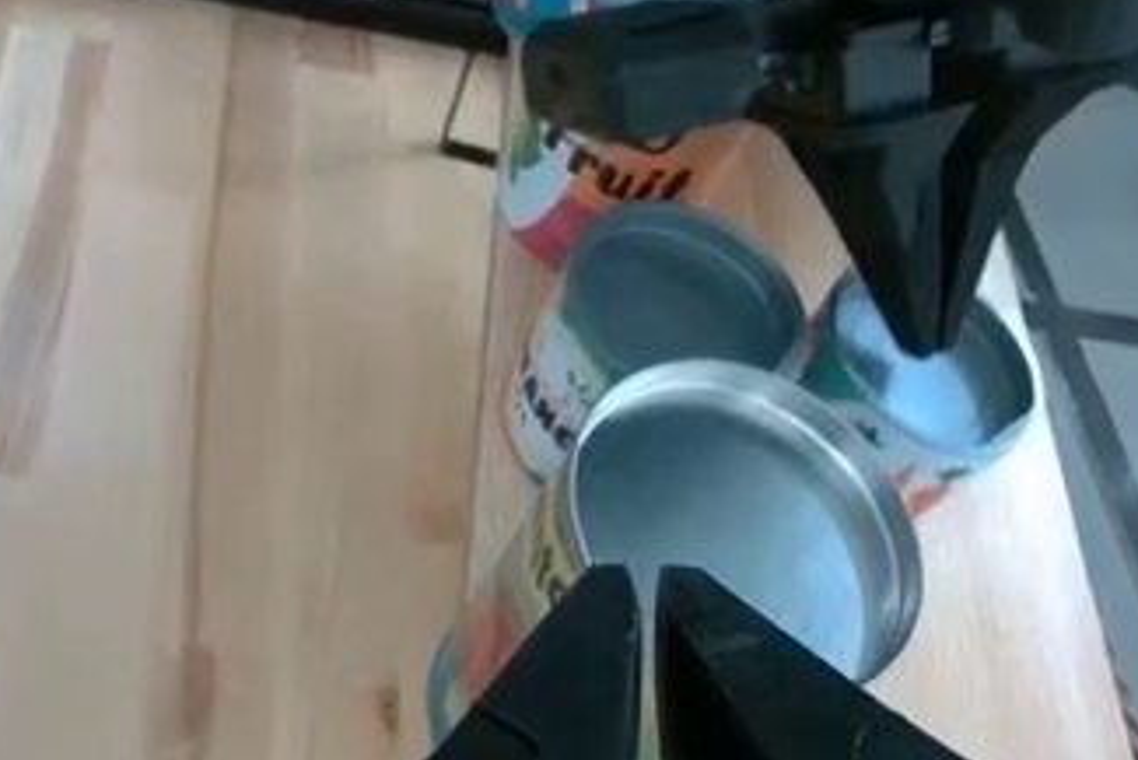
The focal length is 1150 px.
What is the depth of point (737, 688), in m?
0.079
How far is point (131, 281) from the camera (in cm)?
47.2
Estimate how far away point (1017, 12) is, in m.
0.211
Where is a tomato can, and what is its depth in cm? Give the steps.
Pixel: (674, 288)
Edges: (521, 367), (776, 261)
Apparent size = √((776 − 521)² + (367 − 261)²) = 276 px
Actual size ≈ 7.2 cm
Depth = focal length × actual size / apparent size = 1150 × 7.2 / 276 = 30.0 cm
